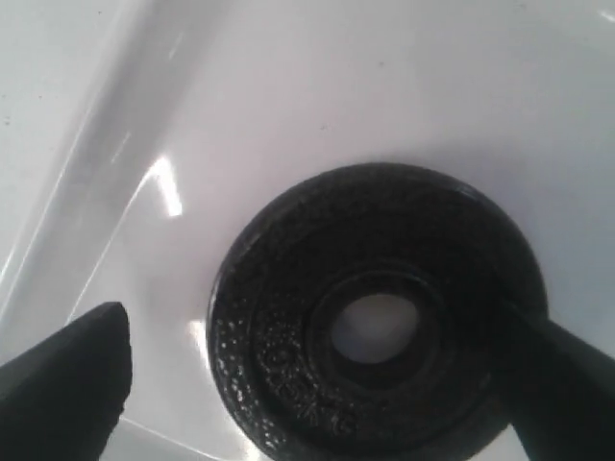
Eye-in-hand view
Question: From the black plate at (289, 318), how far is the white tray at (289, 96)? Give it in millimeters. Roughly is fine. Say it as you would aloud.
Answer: sixty-three millimetres

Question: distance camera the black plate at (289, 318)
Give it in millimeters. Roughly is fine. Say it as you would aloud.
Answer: one hundred twenty-seven millimetres

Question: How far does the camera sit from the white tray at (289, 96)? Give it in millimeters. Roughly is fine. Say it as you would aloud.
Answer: one hundred thirty-six millimetres

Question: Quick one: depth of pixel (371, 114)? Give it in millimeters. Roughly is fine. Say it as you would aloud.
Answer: one hundred thirty-eight millimetres

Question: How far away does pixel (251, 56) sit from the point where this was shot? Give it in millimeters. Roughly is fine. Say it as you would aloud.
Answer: one hundred thirty-four millimetres

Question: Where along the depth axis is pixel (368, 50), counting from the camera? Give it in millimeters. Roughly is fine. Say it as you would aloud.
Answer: one hundred thirty-five millimetres

